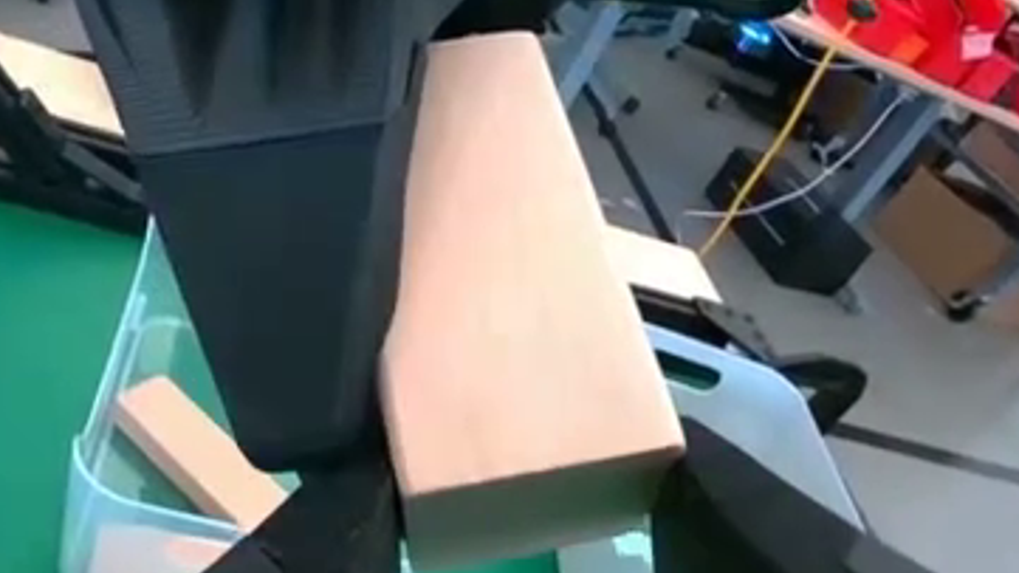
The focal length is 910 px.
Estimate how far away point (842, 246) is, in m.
2.78
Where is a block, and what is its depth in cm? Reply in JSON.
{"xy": [534, 430], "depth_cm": 8.6}
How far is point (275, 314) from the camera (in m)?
0.09
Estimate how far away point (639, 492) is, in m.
0.09
